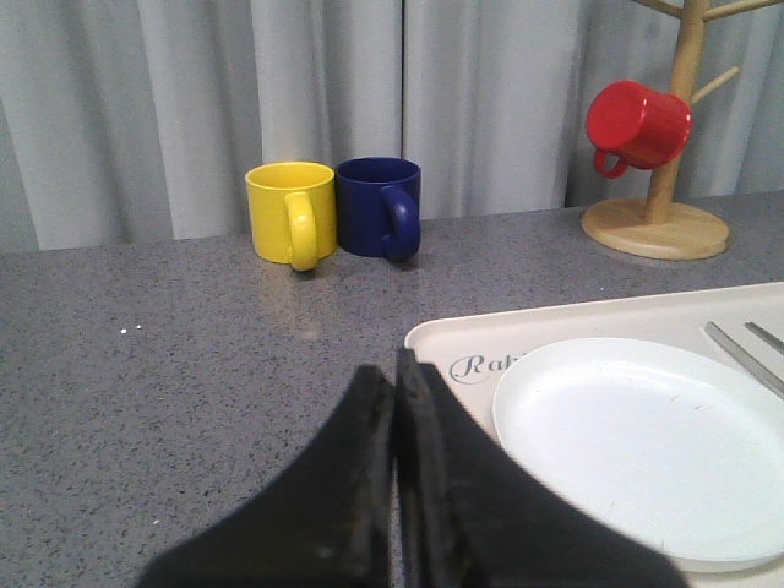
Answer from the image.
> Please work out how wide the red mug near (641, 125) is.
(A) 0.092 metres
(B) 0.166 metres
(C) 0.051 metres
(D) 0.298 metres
A
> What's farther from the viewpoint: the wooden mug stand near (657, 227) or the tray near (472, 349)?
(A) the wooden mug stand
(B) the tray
A
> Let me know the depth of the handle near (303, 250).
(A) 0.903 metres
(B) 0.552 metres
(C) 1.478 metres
B
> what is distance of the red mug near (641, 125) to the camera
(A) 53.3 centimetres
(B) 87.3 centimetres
A
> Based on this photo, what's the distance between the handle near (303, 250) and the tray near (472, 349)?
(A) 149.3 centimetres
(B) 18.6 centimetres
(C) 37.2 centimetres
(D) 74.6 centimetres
B
